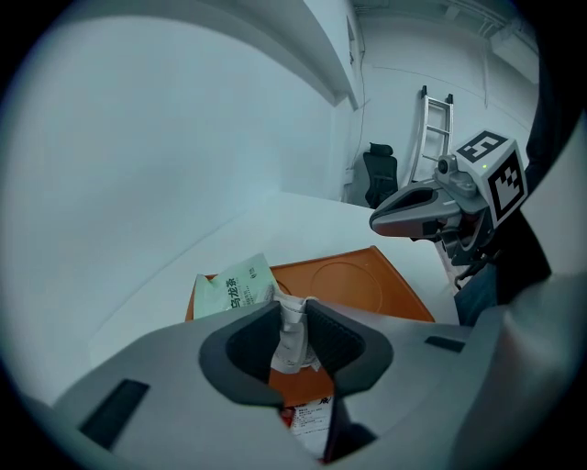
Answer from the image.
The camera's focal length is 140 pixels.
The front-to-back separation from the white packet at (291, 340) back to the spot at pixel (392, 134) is 1.22 m.
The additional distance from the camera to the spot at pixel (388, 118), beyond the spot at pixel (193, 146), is 1.00 m.
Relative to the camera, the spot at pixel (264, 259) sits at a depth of 0.17 m.
